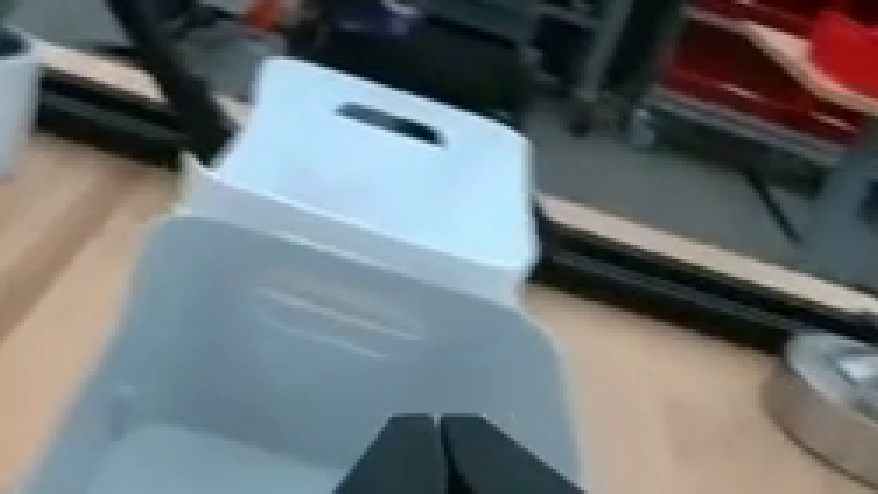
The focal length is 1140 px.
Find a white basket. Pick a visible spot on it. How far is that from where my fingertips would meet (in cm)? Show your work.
Where the fingertips would meet: pixel (437, 458), depth ≈ 10.9 cm
White basket: pixel (362, 169), depth ≈ 50.8 cm
Ahead = object depth - fingertip depth = 50.8 - 10.9 = 39.9 cm
Right of the fingertips ≈ 0.5 cm
Down from the fingertips ≈ -6.1 cm
Straight-line distance = √(ahead² + right² + down²) = √(39.9² + 0.5² + (-6.1)²) = 40.4 cm
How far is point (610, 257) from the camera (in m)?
0.75
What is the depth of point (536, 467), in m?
0.09
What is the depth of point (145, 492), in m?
0.37
